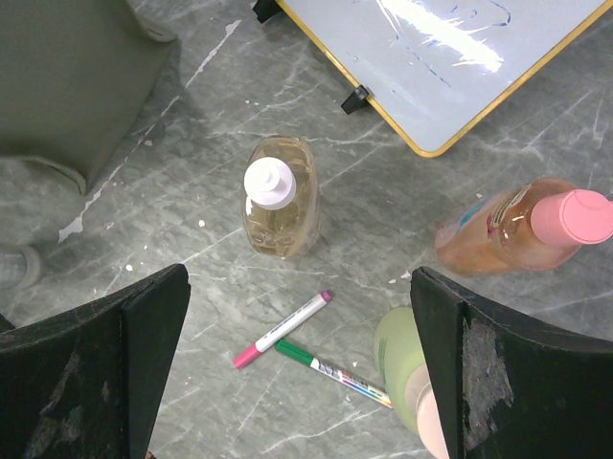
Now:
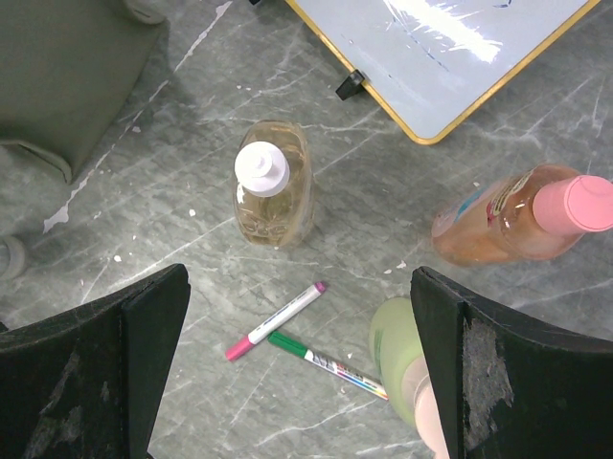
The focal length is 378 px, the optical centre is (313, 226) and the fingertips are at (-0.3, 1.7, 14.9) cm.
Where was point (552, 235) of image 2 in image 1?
[550, 247]
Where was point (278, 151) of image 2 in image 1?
[285, 166]
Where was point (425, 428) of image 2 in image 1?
[427, 433]
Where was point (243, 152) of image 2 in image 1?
[252, 167]
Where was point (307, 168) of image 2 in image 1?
[313, 181]
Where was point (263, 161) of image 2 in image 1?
[271, 176]
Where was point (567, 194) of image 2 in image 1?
[562, 208]
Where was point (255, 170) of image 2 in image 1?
[263, 185]
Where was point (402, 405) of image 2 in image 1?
[405, 412]
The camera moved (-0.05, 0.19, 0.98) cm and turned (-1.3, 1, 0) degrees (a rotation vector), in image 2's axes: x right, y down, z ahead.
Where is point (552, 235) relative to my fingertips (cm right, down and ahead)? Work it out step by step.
Same point in image 1: (550, 247)
Lens distortion: small
Corrected for the turn = (550, 247) rotated by (1.3, -1, 0) degrees = (541, 238)
Shift in x = 541 - 552 = -11 px
Pixels from centre = 541 - 313 = 228 px
Depth = (focal length · move right - pixels from centre · move ahead) / shift = (378 · (-0.05) - 228 · 0.98) / (-11) = (-18.9 - 223.44) / (-11) = -242.34 / (-11) = 22.0 cm
Right of the camera ≈ 14.1 cm
Down from the camera ≈ 0.5 cm
Offset = (right, down, depth) - fingertips = (14.1, 0.5, 22.0) - (-0.3, 1.7, 14.9) = (14.4, -1.2, 7.1) cm
If I closed now, would that point be between the fingertips? no
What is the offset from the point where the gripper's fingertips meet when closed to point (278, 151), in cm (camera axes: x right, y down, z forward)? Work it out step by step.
Same point in image 1: (285, 166)
Lens distortion: small
Corrected for the turn = (285, 166) rotated by (1.3, -1, 0) degrees = (278, 157)
Shift in y = 157 - 151 = 6 px, too small to triangulate
Depth by eye ≈ 21.9 cm
Right of the camera = (x - centre x) · depth / focal length = (278 - 313) · 21.9 / 378 = -2.0 cm
Down from the camera = (y - centre y) · depth / focal length = (151 - 226) · 21.9 / 378 = -4.3 cm
Offset = (right, down, depth) - fingertips = (-2.0, -4.3, 21.9) - (-0.3, 1.7, 14.9) = (-1.7, -6.0, 7.0) cm
If I closed now, would that point be between the fingertips? no
